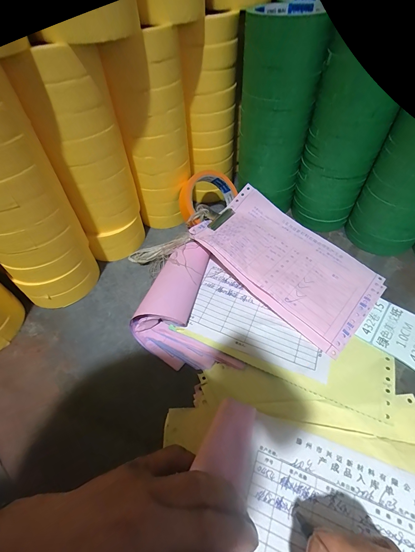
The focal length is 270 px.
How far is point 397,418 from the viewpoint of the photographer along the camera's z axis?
246 mm

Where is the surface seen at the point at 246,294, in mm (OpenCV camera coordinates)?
(50, 24, 344)

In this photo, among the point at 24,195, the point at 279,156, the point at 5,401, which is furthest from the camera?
the point at 279,156

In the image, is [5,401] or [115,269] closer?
[5,401]

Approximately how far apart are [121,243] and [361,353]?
334 mm

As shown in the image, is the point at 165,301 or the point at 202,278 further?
the point at 202,278

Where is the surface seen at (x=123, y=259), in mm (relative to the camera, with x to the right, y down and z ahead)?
(-126, -26, 397)

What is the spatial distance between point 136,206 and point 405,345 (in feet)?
1.231

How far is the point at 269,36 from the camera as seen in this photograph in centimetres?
27.9

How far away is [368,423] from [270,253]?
0.711ft

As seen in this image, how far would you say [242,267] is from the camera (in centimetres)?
33.9

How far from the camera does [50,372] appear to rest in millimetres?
290

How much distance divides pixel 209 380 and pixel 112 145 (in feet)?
0.938

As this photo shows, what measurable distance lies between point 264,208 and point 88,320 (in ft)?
0.983

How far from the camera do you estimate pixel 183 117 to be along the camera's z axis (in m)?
0.351

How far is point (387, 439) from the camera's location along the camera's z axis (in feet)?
0.774

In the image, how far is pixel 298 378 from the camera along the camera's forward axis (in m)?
0.274

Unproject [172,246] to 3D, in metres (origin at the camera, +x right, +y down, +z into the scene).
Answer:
(-0.049, -0.042, 0.372)

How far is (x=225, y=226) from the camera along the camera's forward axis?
0.384 m

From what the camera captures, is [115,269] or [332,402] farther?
[115,269]

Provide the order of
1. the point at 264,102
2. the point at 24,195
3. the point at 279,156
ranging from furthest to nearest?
the point at 279,156 → the point at 264,102 → the point at 24,195

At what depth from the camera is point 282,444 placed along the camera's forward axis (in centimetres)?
23.6

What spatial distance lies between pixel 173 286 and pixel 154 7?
0.288m
